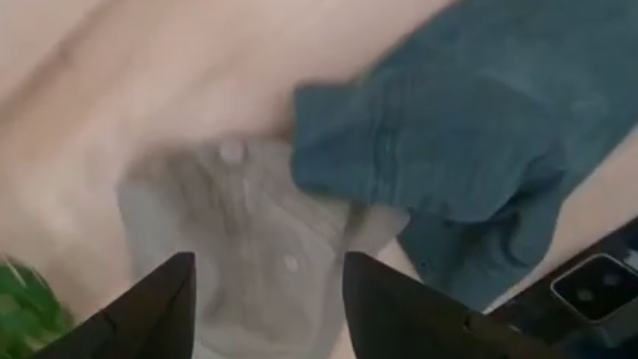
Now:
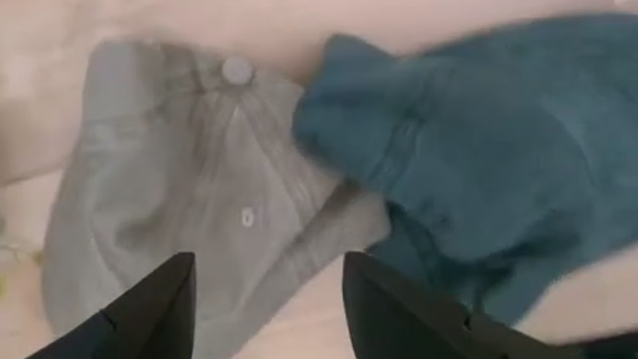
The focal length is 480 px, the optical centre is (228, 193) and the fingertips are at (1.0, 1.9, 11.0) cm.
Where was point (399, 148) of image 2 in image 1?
[385, 168]
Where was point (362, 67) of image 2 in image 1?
[327, 109]
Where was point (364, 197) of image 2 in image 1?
[374, 212]
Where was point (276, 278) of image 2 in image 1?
[332, 299]
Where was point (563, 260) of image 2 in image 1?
[559, 189]
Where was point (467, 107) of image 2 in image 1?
[425, 107]
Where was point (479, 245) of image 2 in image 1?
[483, 210]
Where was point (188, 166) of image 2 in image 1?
[226, 240]
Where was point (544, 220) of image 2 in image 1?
[527, 168]
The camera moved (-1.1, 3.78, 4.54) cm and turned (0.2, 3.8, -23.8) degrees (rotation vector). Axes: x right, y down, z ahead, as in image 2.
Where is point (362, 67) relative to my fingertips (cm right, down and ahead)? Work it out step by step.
Match in image 1: (327, 109)
Lens distortion: small
With the camera's turn undone = (327, 109) rotated by (-0.2, -3.8, 23.8) degrees = (320, 152)
Disparity in y = 152 - 67 = 85 px
Pixels from centre = 152 - 193 = -41 px
Depth = (focal length * move down - pixels from centre * move ahead) / disparity = (480 * 3.78 - (-41) * 4.54) / 85 = (1814.4 - (-186.14)) / 85 = 2000.54 / 85 = 23.5 cm
Right of the camera = (x - centre x) * depth / focal length = (362 - 228) * 23.5 / 480 = 6.6 cm
Down from the camera = (y - centre y) * depth / focal length = (67 - 193) * 23.5 / 480 = -6.2 cm
From the fingertips = (right, down, depth) - fingertips = (6.6, -6.2, 23.5) - (1.0, 1.9, 11.0) = (5.6, -8.1, 12.5) cm
Between the fingers? no
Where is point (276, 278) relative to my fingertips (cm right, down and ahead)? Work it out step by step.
Match in image 1: (332, 299)
Lens distortion: small
With the camera's turn undone = (332, 299) rotated by (-0.2, -3.8, 23.8) degrees = (249, 326)
Disparity in y = 326 - 278 = 48 px
Pixels from centre = 326 - 193 = 133 px
Depth = (focal length * move down - pixels from centre * move ahead) / disparity = (480 * 3.78 - 133 * 4.54) / 48 = (1814.4 - 603.82) / 48 = 1210.58 / 48 = 25.2 cm
Right of the camera = (x - centre x) * depth / focal length = (276 - 228) * 25.2 / 480 = 2.5 cm
Down from the camera = (y - centre y) * depth / focal length = (278 - 193) * 25.2 / 480 = 4.5 cm
From the fingertips = (right, down, depth) - fingertips = (2.5, 4.5, 25.2) - (1.0, 1.9, 11.0) = (1.5, 2.6, 14.2) cm
Between the fingers? no
